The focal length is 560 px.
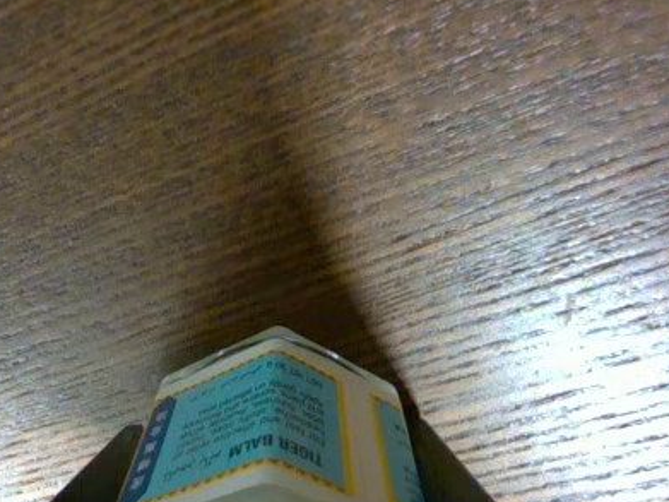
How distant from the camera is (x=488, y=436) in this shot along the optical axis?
0.101 meters

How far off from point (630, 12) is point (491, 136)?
0.021 metres

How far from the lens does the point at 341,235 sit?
0.085 meters

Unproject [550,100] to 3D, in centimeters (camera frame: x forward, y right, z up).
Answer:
(7.8, 2.8, 2.0)

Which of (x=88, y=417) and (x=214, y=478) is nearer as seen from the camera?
(x=214, y=478)

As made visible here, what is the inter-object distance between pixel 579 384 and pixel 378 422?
35mm

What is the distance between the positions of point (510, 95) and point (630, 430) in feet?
0.201

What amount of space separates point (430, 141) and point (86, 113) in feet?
0.161

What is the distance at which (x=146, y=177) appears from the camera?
0.261ft

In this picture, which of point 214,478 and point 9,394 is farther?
point 9,394

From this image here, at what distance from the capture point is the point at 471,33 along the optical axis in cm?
7.4

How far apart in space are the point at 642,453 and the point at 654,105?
59mm

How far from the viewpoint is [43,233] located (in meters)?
0.083

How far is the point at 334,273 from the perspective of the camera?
8.7cm

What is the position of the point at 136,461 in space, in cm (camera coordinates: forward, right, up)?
(7.4, -2.8, -2.9)

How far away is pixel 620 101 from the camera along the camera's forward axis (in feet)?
0.258

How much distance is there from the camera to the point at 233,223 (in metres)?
0.083

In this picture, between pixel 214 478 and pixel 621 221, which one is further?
pixel 621 221

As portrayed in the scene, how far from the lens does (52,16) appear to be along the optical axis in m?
0.071

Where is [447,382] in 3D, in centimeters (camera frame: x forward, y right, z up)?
(9.6, 1.8, -2.2)
